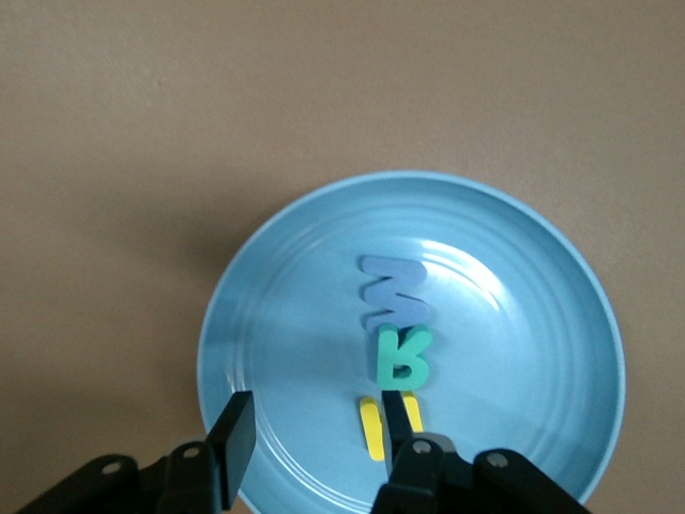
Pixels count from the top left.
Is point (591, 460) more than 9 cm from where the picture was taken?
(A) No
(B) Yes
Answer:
(B)
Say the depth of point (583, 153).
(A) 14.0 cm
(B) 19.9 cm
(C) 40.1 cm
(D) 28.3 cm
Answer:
(B)
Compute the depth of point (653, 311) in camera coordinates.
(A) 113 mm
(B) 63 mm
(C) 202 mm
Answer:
(C)
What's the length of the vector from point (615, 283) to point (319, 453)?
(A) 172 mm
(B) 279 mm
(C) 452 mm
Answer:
(A)
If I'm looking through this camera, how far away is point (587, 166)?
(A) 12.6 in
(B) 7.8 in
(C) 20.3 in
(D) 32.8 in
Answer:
(B)
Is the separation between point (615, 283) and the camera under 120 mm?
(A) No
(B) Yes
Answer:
(A)
